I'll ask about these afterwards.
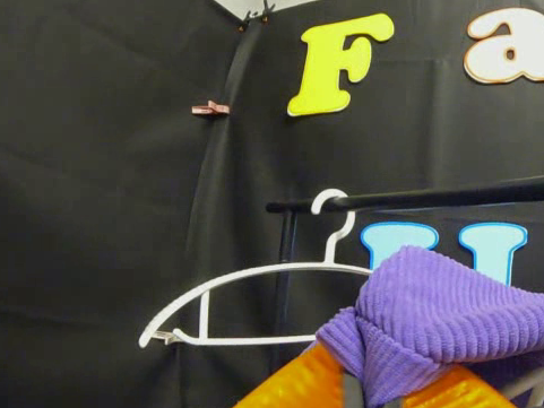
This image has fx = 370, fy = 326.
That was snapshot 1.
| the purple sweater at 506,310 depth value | 10.0cm |
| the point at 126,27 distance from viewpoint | 90.5cm |
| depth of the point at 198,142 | 111.9cm |
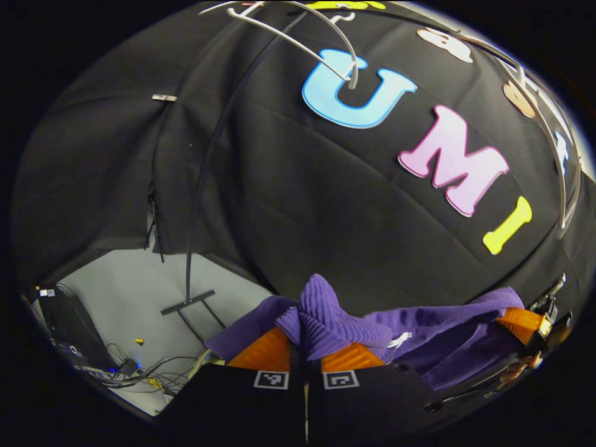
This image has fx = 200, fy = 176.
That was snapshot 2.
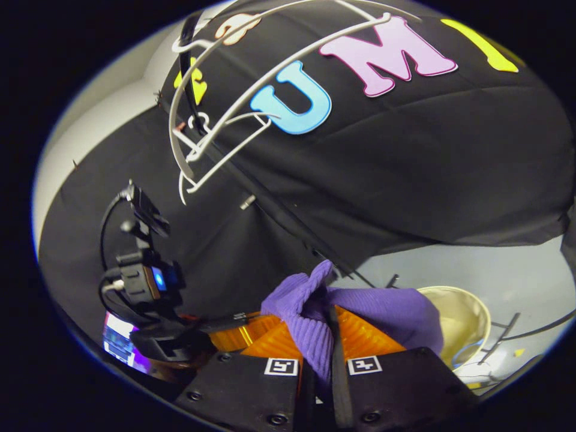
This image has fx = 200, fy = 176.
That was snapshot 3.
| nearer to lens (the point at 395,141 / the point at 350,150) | The point at 395,141 |
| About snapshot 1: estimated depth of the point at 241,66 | 116.6cm |
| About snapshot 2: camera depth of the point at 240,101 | 59.2cm |
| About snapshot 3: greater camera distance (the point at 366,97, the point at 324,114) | The point at 324,114 |
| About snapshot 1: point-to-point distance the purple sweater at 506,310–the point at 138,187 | 100.0cm |
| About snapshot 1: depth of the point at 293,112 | 94.8cm |
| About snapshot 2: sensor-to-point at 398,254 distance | 66.6cm |
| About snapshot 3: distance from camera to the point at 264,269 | 120.6cm |
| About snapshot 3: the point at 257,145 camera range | 79.3cm |
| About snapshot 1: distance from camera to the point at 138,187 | 98.4cm |
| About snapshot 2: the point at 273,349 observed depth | 9.1cm |
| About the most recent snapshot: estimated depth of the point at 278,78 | 49.5cm |
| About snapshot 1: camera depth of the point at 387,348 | 10.2cm |
